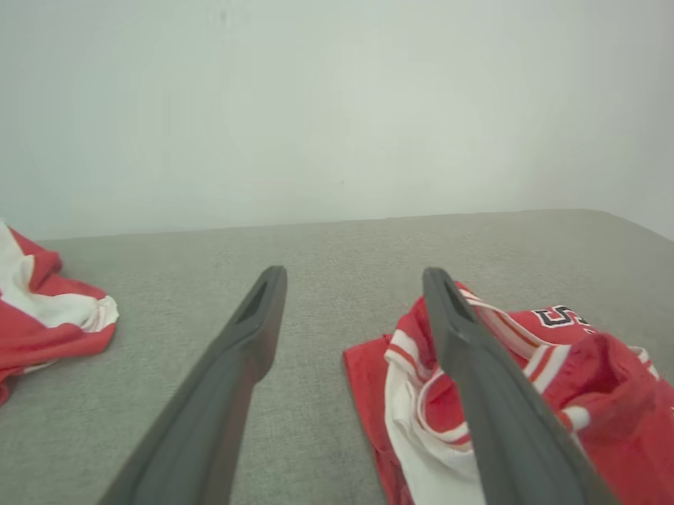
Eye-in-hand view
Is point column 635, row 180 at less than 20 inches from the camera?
No.
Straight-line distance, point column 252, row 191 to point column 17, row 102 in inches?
13.4 inches.
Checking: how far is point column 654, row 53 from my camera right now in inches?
27.5 inches.
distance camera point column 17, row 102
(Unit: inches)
18.0 inches.
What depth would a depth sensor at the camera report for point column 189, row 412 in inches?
2.4 inches.
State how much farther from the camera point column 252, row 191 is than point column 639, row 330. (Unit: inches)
12.5 inches.
